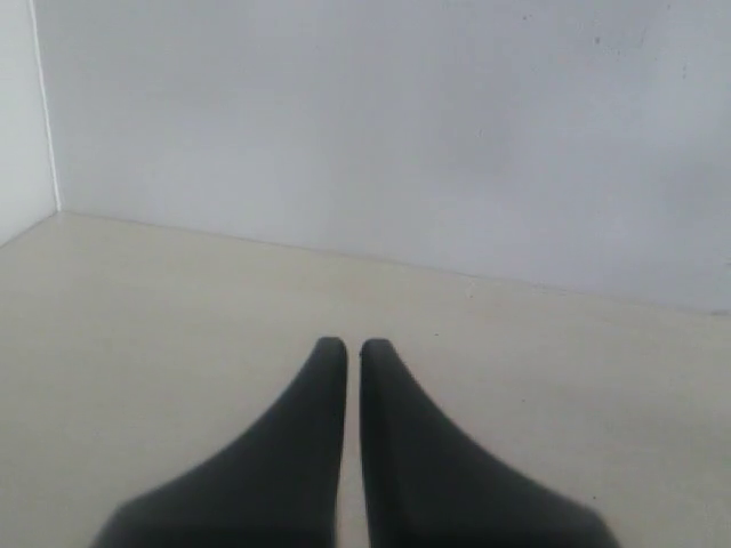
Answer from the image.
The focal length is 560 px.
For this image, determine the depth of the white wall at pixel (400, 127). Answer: I'd estimate 61.6 cm.
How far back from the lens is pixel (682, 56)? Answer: I'd say 54.1 cm.
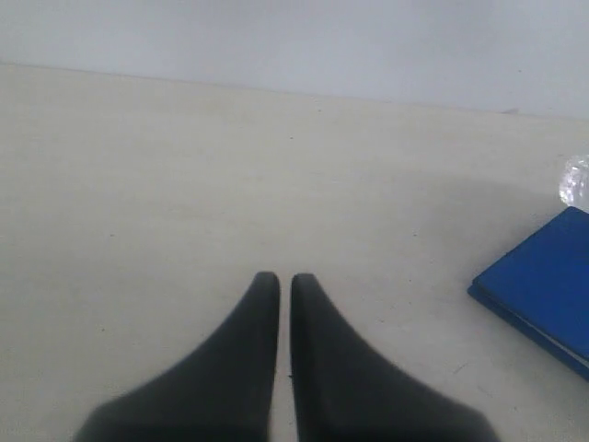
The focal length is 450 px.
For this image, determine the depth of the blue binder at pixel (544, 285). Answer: I'd estimate 36.2 cm.
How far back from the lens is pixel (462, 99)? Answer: I'd say 64.9 cm.
